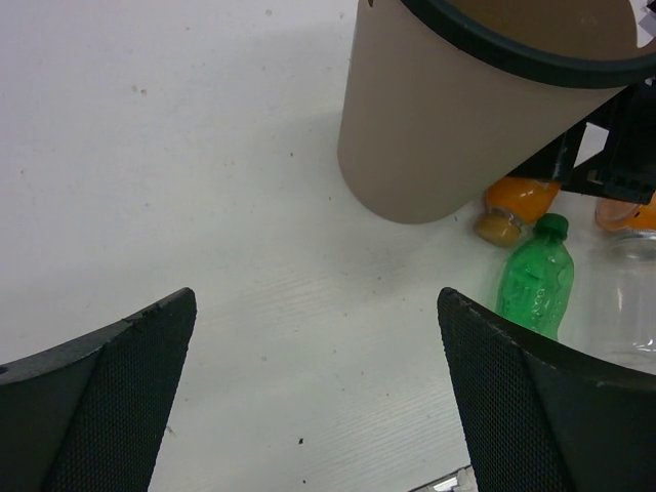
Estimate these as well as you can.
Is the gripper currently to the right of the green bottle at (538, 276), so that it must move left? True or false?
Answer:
False.
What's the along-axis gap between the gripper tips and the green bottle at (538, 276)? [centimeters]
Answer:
14.9 centimeters.
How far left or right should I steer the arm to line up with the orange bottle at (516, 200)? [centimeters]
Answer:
Right by 18.6 centimeters.
